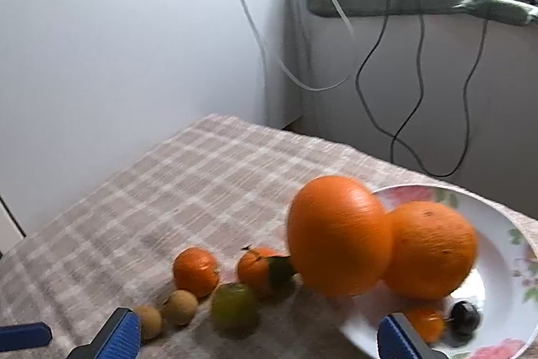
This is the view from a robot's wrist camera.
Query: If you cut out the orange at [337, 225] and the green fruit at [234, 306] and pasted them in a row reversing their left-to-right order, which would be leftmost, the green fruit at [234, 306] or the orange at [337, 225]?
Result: the orange
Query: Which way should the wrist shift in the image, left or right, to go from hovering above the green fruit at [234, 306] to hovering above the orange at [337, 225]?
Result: right
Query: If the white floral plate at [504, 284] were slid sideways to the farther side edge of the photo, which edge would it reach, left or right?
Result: left
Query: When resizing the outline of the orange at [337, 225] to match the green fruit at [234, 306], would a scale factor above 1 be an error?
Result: yes
